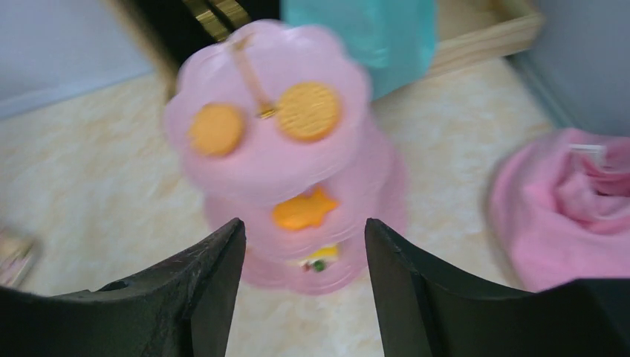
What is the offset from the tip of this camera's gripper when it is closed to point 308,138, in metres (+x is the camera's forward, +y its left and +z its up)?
(0.079, 0.001, 0.050)

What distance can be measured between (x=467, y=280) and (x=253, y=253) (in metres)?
0.35

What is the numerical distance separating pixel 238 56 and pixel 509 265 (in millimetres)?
357

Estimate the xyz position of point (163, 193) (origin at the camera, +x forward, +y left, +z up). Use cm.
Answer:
(47.8, 22.8, -2.0)

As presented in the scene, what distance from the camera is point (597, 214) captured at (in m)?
0.30

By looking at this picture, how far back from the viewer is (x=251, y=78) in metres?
0.25

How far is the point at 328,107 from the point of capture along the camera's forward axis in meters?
0.23

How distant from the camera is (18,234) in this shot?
19.26 inches

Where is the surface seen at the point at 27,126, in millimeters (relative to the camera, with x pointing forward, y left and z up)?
(594, 538, 102)

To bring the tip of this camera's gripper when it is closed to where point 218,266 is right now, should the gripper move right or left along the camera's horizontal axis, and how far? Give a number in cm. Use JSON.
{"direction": "left", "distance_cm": 2.8}

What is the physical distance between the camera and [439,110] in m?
0.46

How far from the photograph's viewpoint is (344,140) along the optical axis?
0.754 ft

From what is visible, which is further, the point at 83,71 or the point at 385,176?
the point at 83,71

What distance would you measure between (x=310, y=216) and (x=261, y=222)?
0.05 m

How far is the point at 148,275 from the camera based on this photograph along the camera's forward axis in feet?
0.27

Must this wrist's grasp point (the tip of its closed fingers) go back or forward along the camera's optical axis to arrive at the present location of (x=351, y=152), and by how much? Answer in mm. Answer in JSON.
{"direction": "forward", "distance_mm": 76}

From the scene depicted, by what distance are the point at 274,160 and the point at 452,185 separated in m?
0.28

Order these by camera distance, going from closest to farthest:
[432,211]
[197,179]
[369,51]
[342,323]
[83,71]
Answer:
[197,179] < [369,51] < [342,323] < [432,211] < [83,71]

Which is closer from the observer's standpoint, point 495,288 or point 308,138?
point 495,288

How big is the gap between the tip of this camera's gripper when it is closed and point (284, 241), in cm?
16.1

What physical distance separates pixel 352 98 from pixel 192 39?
357mm

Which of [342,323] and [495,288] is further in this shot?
[342,323]

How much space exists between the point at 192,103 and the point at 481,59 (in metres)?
0.43

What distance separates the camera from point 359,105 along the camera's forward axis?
0.781ft

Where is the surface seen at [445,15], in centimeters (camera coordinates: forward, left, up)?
(53.1, -21.7, 27.5)

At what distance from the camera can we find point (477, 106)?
0.46m

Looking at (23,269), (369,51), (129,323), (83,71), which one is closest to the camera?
(129,323)
